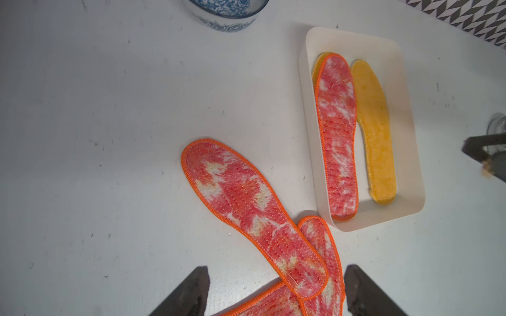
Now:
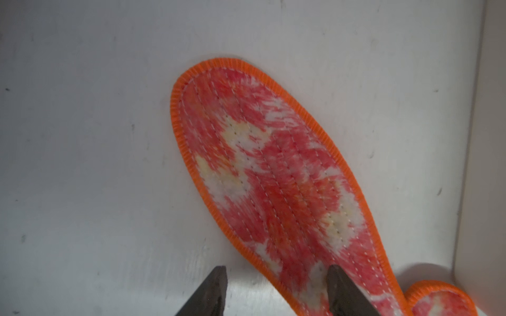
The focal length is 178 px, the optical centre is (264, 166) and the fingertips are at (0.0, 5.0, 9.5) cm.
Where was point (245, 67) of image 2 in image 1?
[212, 141]
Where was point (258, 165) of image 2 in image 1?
[223, 179]
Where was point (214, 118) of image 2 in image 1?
[201, 163]
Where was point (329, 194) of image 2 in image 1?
[255, 186]
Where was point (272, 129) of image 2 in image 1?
[227, 164]
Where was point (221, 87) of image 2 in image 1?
[203, 150]
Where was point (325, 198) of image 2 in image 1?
[253, 188]
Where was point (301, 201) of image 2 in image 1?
[244, 191]
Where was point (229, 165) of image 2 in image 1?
[210, 181]
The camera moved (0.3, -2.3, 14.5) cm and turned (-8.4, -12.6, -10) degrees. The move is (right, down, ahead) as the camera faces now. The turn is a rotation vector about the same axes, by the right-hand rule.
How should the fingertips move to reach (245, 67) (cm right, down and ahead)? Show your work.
Match in image 1: (212, 141)
Lens distortion: small
Corrected for the turn = (212, 141) rotated by (8.4, 12.6, 10) degrees = (259, 110)
Parallax in y = 110 − 67 = 43 px
Pixels from centre = 110 − 166 = -56 px
Depth = (focal length × move down − pixels from centre × move ahead) ÷ parallax = (178 × (-2.3) − (-56) × 14.5) ÷ 43 = (-409.4 − (-812)) ÷ 43 = 402.6 ÷ 43 = 9.4 cm
Right of the camera ≈ -1.0 cm
Down from the camera ≈ -4.9 cm
Offset = (right, down, depth) − fingertips = (-1.0, -4.9, 9.4) − (0.0, 5.0, 9.5) = (-1.0, -9.9, -0.1) cm
If I closed now, would that point be between the fingertips? no
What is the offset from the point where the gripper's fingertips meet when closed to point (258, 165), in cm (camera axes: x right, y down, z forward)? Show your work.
Match in image 1: (223, 179)
Lens distortion: small
Corrected for the turn = (223, 179) rotated by (8.4, 12.6, 10) degrees = (263, 149)
Parallax in y = 149 − 165 = -16 px
Pixels from centre = 149 − 166 = -17 px
Depth = (focal length × move down − pixels from centre × move ahead) ÷ parallax = (178 × (-2.3) − (-17) × 14.5) ÷ (-16) = (-409.4 − (-246.5)) ÷ (-16) = -162.9 ÷ (-16) = 10.2 cm
Right of the camera = (x − centre x) × depth ÷ focal length = (258 − 264) × 10.2 ÷ 178 = -0.3 cm
Down from the camera = (y − centre y) × depth ÷ focal length = (165 − 166) × 10.2 ÷ 178 = -0.1 cm
Offset = (right, down, depth) − fingertips = (-0.3, -0.1, 10.2) − (0.0, 5.0, 9.5) = (-0.3, -5.1, 0.7) cm
If I closed now, would that point be between the fingertips? no
